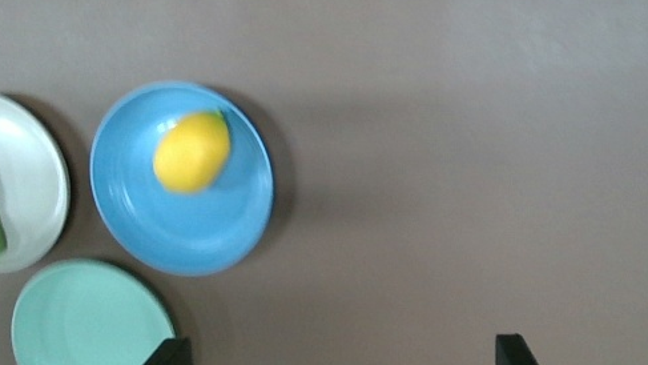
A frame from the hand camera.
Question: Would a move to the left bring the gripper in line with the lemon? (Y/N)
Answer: Y

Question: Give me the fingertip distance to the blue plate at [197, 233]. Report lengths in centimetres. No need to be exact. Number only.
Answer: 44

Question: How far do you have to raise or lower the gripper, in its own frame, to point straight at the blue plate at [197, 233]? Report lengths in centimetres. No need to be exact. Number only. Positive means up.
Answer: -7

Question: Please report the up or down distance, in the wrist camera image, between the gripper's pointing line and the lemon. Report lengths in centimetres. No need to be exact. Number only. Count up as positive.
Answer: 2

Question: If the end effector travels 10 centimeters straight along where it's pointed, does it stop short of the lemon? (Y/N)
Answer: Y

